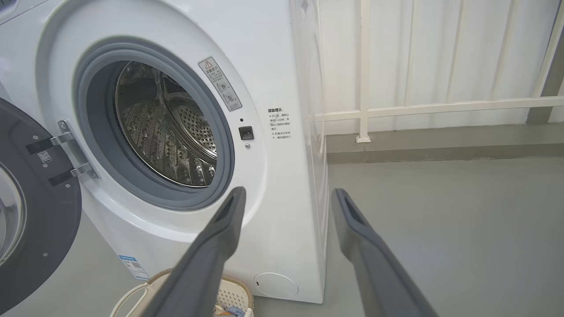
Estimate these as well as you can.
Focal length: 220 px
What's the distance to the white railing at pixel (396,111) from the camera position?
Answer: 955 millimeters.
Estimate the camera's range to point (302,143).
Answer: 305 millimeters.
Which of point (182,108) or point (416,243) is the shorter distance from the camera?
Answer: Point (416,243).
